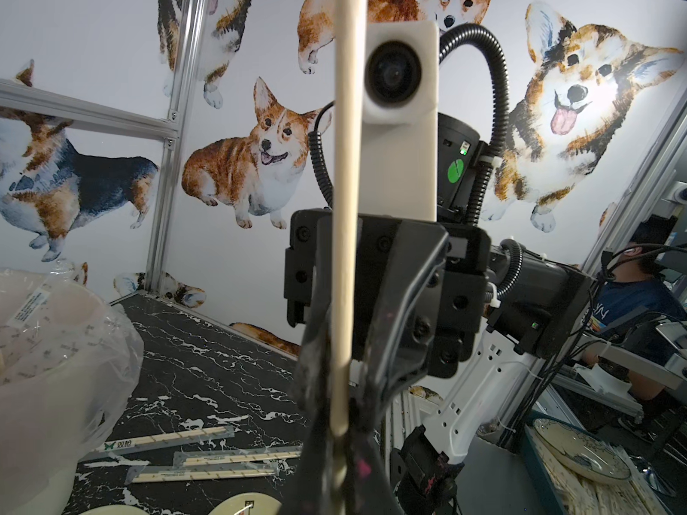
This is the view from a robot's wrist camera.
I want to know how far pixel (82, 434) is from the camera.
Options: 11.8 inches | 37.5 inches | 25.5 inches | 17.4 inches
11.8 inches

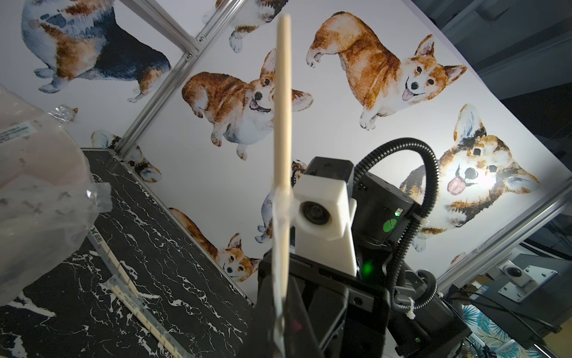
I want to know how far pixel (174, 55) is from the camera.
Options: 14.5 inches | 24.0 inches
24.0 inches

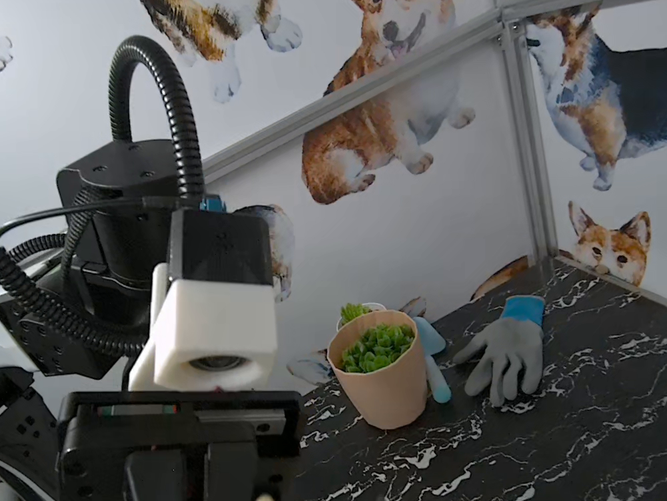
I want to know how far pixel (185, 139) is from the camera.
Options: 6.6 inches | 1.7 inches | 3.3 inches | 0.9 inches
6.6 inches

